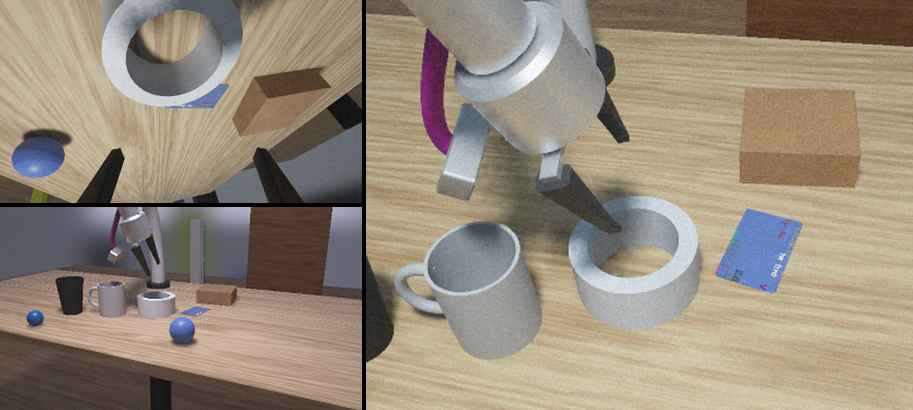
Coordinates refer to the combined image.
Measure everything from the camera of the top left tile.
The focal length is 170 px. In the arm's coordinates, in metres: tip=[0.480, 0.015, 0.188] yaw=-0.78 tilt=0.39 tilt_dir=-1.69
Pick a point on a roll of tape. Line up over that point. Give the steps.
Roll of tape: pixel (183, 72)
Going straight down, the gripper lands at: (154, 30)
Error right in the image: about 0.022 m
Error up in the image: about -0.036 m
Image right, in the arm's axes = (cos(yaw), sin(yaw)) = (cos(-0.78), sin(-0.78)) = (0.711, -0.703)
Image up, in the arm's axes = (-sin(yaw), cos(yaw)) = (0.703, 0.711)
Move = error right * image right + error up * image up = 0.022 * (0.711, -0.703) + (-0.036) * (0.703, 0.711) = (-0.010, -0.041) m
New position = tip + move = (0.480, 0.015) + (-0.010, -0.041) = (0.470, -0.026) m
Distance to move = sqrt((-0.010)^2 + (-0.041)^2) = 0.042 m
Lined up already (within 0.02 m)? 0.042 >= 0.02, so no
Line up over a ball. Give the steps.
Ball: pixel (38, 157)
Going straight down, the gripper lands at: (154, 30)
Error right in the image: about -0.173 m
Error up in the image: about -0.108 m
Image right, in the arm's axes = (cos(yaw), sin(yaw)) = (cos(-0.78), sin(-0.78)) = (0.711, -0.703)
Image up, in the arm's axes = (-sin(yaw), cos(yaw)) = (0.703, 0.711)
Move = error right * image right + error up * image up = -0.173 * (0.711, -0.703) + (-0.108) * (0.703, 0.711) = (-0.199, 0.045) m
New position = tip + move = (0.480, 0.015) + (-0.199, 0.045) = (0.281, 0.060) m
Distance to move = sqrt((-0.199)^2 + 0.045^2) = 0.204 m
Lined up already (within 0.02 m)? 0.204 >= 0.02, so no
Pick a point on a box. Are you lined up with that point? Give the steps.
Box: pixel (278, 100)
Going straight down, the gripper lands at: (154, 30)
Error right in the image: about 0.149 m
Error up in the image: about -0.098 m
Image right, in the arm's axes = (cos(yaw), sin(yaw)) = (cos(-0.78), sin(-0.78)) = (0.711, -0.703)
Image up, in the arm's axes = (-sin(yaw), cos(yaw)) = (0.703, 0.711)
Move = error right * image right + error up * image up = 0.149 * (0.711, -0.703) + (-0.098) * (0.703, 0.711) = (0.037, -0.174) m
New position = tip + move = (0.480, 0.015) + (0.037, -0.174) = (0.517, -0.159) m
Distance to move = sqrt(0.037^2 + (-0.174)^2) = 0.178 m
Lined up (within 0.02 m)? 0.178 >= 0.02, so no
